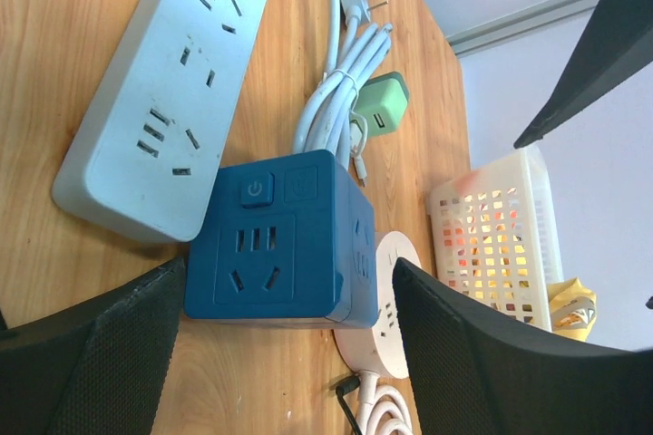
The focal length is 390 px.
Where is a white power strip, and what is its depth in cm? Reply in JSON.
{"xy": [138, 172], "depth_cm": 12.2}
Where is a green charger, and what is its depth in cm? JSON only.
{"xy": [383, 94], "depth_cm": 27.7}
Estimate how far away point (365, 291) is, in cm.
15.4
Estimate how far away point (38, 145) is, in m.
0.125
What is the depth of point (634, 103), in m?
0.542
